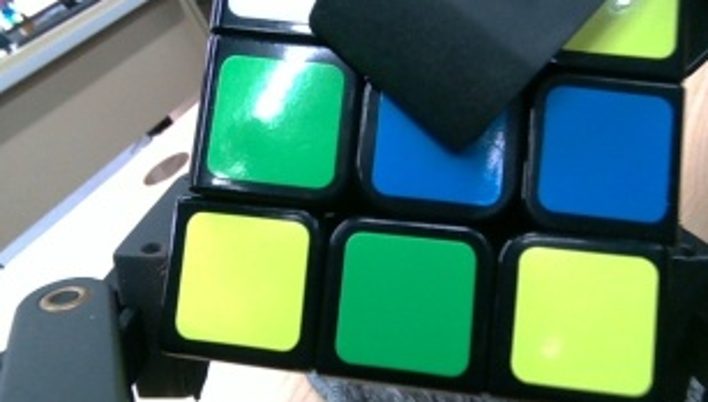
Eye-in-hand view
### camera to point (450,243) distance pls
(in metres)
That's 0.070 m.

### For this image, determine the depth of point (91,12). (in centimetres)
It's about 149.0 cm away.

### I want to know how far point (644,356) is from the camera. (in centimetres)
Depth: 6.7 cm.

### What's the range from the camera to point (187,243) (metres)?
The depth is 0.073 m.

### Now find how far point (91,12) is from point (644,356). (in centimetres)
The distance is about 175.8 cm.

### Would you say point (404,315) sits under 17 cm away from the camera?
yes

